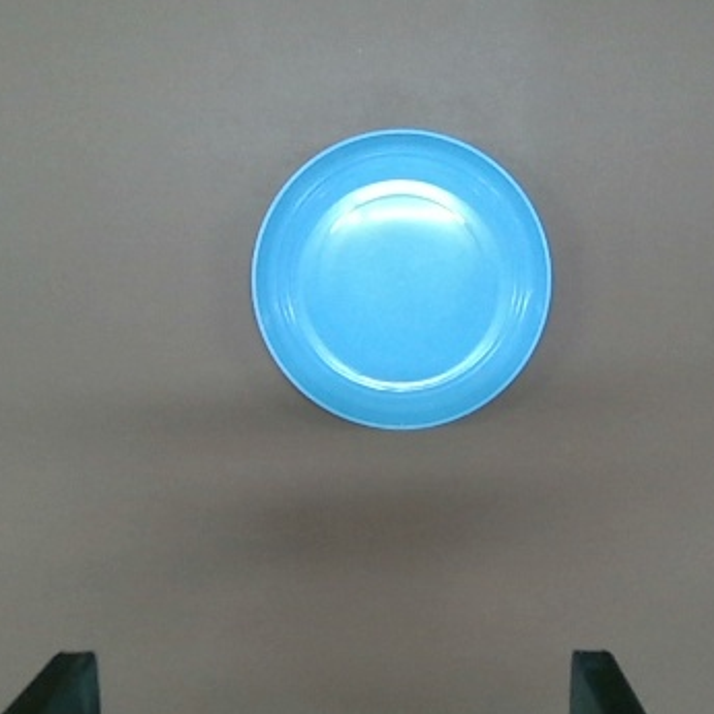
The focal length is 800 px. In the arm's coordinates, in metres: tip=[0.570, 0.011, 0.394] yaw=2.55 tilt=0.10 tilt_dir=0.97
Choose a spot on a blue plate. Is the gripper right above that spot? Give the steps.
Blue plate: pixel (401, 281)
Spot straight below the gripper: (373, 349)
Gap right in the picture ≈ 0.020 m
Gap up in the picture ≈ 0.046 m
Picture right, in the arm's axes = (cos(yaw), sin(yaw)) = (cos(2.55), sin(2.55)) = (-0.830, 0.558)
Picture up, in the arm's axes = (-sin(yaw), cos(yaw)) = (-0.558, -0.830)
Move = gap right * picture right + gap up * picture up = 0.020 * (-0.830, 0.558) + 0.046 * (-0.558, -0.830) = (-0.042, -0.027) m
Target = tip + move = (0.570, 0.011) + (-0.042, -0.027) = (0.528, -0.016) m
Length of the move = sqrt((-0.042)^2 + (-0.027)^2) = 0.050 m
Lined up (within 0.02 m)? 0.050 >= 0.02, so no
